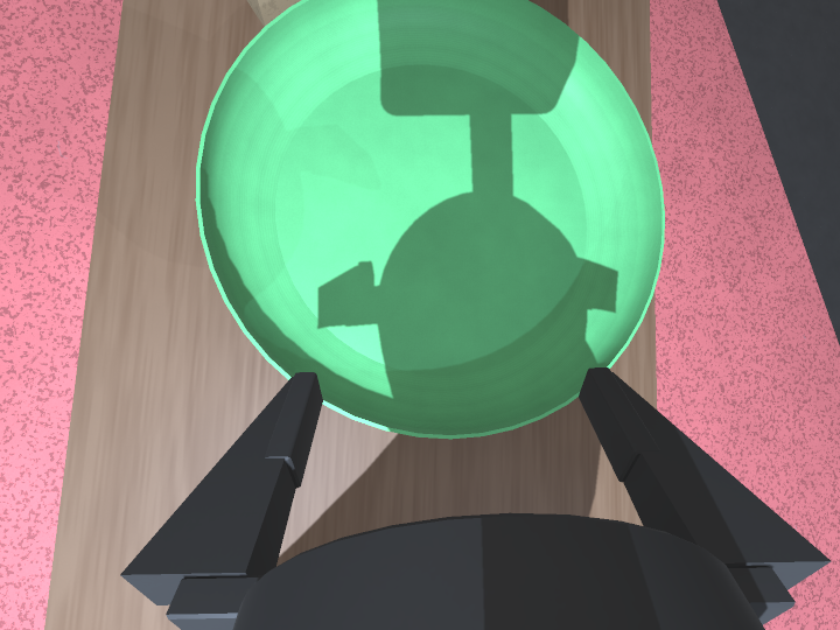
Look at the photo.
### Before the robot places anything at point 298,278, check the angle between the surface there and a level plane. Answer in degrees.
1°

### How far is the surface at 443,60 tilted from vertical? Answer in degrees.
66°

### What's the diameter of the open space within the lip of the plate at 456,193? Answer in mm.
241 mm

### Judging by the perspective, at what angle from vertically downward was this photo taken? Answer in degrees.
11°

